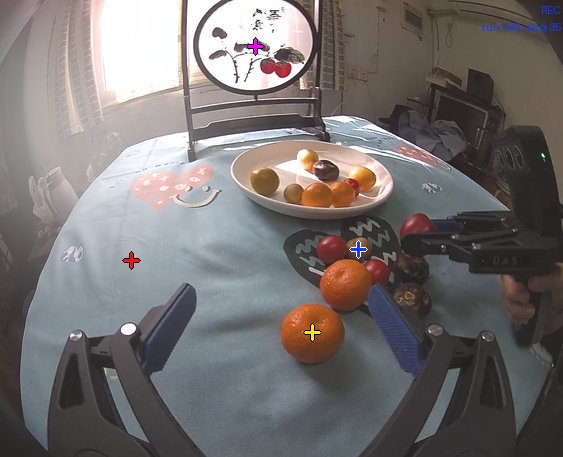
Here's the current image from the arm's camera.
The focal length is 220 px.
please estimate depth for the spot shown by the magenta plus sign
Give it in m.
approximately 0.389 m

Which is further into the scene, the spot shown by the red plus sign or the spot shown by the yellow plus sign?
the spot shown by the red plus sign

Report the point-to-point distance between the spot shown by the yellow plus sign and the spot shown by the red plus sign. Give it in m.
approximately 0.209 m

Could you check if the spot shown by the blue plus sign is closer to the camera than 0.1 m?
no

